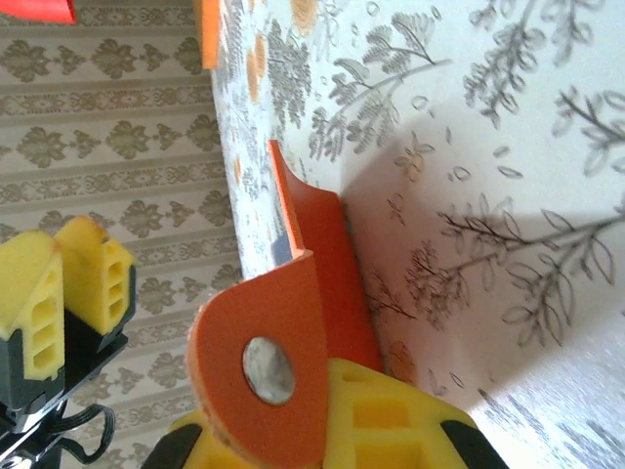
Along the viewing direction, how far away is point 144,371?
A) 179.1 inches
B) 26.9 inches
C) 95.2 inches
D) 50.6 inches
B

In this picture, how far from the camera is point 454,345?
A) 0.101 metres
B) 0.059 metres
A

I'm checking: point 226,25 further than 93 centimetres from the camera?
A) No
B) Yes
A

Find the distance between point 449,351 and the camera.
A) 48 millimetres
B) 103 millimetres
B

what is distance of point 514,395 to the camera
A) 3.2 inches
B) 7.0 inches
A

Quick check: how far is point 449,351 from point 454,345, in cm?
0.3 centimetres

